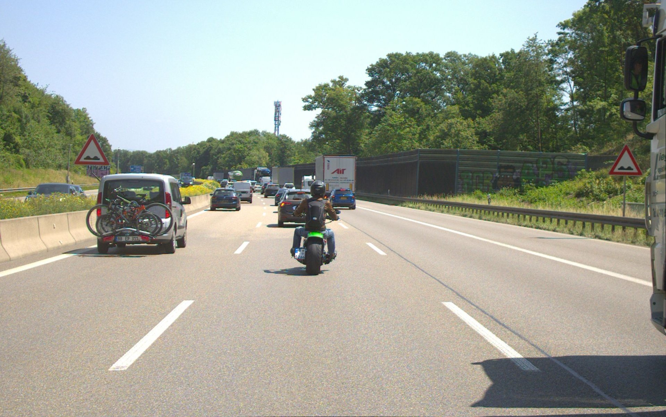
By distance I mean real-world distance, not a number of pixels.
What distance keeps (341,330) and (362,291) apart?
15.7 feet

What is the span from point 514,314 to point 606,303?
207cm

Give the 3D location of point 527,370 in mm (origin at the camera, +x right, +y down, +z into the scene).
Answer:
(1682, 1408, 10141)

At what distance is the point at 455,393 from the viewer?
903 centimetres

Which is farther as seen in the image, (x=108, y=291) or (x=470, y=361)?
(x=108, y=291)

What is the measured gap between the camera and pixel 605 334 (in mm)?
12785

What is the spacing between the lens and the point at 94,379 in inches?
376

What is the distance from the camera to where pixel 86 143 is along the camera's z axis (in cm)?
3872

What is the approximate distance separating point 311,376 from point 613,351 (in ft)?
10.9

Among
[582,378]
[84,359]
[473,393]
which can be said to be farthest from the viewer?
[84,359]

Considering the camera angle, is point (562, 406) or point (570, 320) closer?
point (562, 406)

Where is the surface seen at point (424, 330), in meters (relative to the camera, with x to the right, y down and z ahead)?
(1.02, 1.36, 12.96)

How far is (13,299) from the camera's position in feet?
52.8

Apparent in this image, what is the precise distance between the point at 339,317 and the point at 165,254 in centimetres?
1287

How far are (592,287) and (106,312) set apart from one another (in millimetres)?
8426

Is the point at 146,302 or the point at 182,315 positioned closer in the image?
the point at 182,315

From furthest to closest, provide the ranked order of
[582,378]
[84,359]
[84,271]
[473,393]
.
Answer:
[84,271]
[84,359]
[582,378]
[473,393]

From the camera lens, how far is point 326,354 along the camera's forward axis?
1100cm

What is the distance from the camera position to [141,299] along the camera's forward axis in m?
16.2

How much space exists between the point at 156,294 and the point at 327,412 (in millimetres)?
8996

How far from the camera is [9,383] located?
929 centimetres

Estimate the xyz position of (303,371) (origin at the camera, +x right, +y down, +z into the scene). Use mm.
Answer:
(-229, 1403, 10022)

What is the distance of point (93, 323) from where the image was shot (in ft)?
43.5
